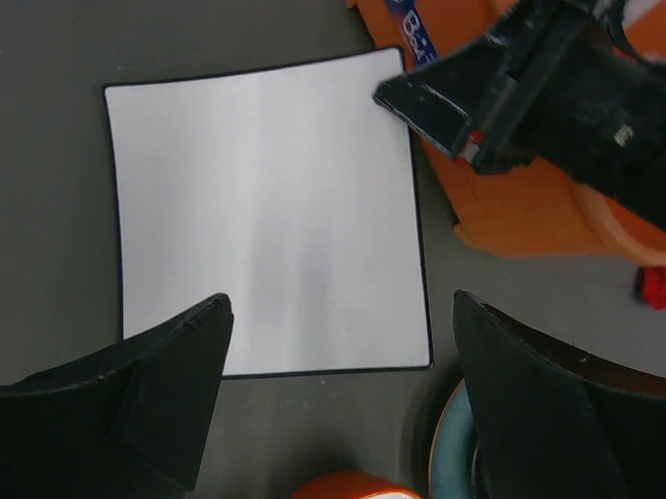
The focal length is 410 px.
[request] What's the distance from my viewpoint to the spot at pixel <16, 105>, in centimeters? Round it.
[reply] I'd estimate 28 cm.
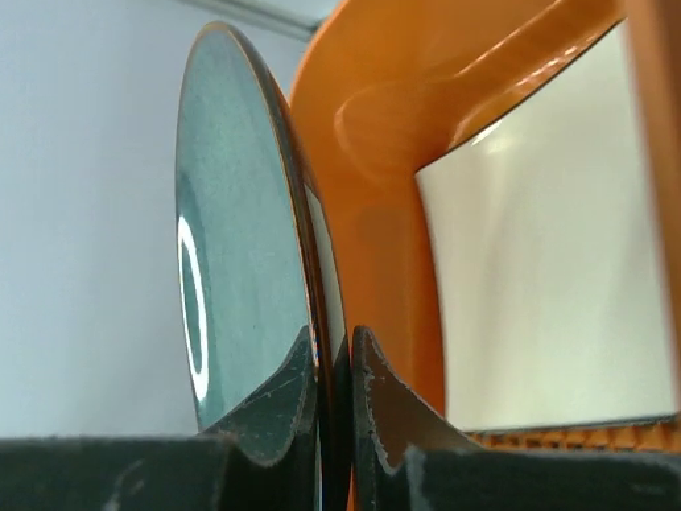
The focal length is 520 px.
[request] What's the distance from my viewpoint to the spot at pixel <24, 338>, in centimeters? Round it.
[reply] I'd estimate 75 cm.
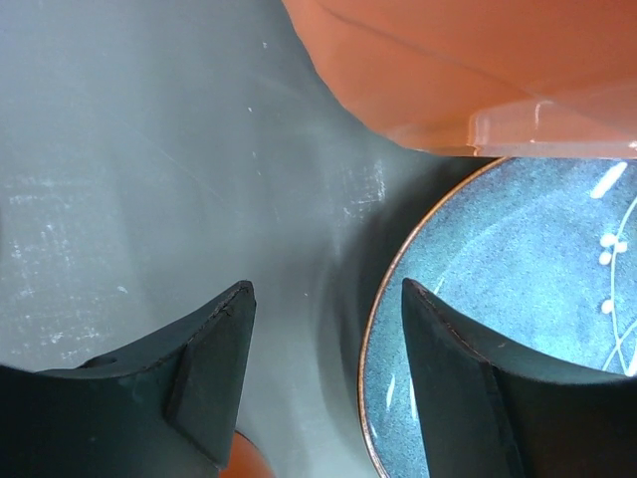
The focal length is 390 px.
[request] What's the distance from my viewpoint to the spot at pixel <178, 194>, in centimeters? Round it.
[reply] I'd estimate 17 cm.
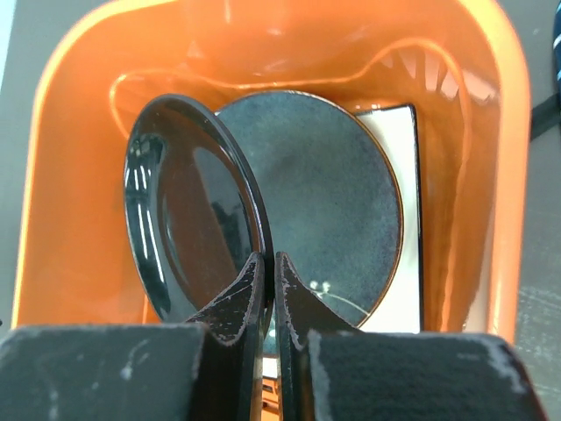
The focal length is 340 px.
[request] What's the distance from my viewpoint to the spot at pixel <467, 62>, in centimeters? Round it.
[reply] I'd estimate 14 cm.
